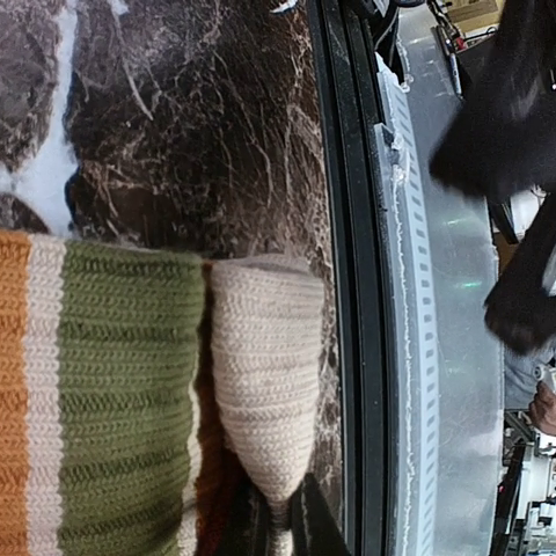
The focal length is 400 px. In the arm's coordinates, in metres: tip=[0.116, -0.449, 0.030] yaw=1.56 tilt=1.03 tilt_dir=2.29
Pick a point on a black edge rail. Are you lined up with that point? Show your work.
Black edge rail: at (356, 290)
Going straight down, the gripper lands at: (229, 474)
Offset right in the image ≈ 0.077 m
Offset up in the image ≈ 0.062 m
Image right, in the arm's axes = (cos(yaw), sin(yaw)) = (cos(1.56), sin(1.56)) = (0.011, 1.000)
Image up, in the arm's axes = (-sin(yaw), cos(yaw)) = (-1.000, 0.011)
Move = offset right × image right + offset up × image up = 0.077 × (0.011, 1.000) + 0.062 × (-1.000, 0.011) = (-0.061, 0.078) m
Goal = tip + move = (0.116, -0.449) + (-0.061, 0.078) = (0.055, -0.371) m
Length of the move = √((-0.061)² + 0.078²) = 0.099 m
Lined up (within 0.02 m)? 0.099 ≥ 0.02, so no
